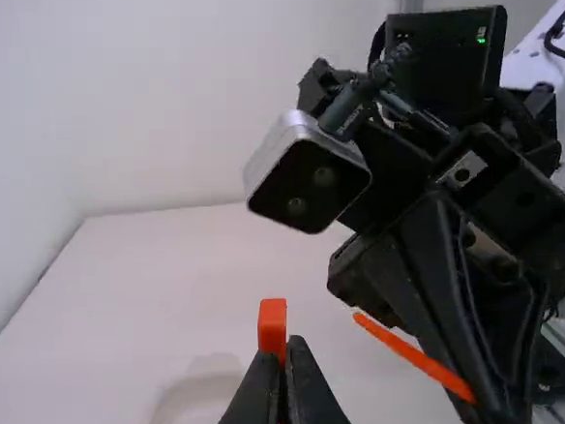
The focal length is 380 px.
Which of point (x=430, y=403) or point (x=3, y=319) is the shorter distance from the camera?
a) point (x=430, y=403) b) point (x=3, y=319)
a
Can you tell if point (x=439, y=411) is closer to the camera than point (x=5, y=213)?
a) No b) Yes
b
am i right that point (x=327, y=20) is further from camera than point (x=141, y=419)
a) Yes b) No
a
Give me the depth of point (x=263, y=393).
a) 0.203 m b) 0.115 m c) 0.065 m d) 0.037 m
c
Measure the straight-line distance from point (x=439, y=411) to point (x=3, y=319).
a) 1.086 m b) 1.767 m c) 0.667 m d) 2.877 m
c
